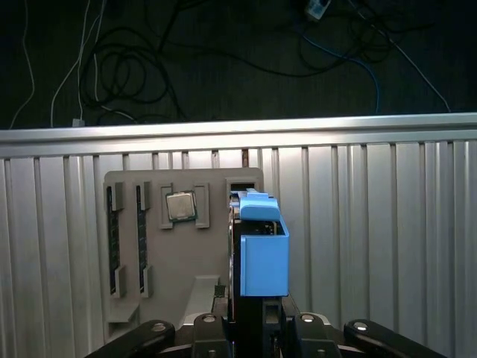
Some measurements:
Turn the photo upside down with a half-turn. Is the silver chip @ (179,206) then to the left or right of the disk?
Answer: right
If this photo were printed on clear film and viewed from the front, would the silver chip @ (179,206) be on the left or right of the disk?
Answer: left
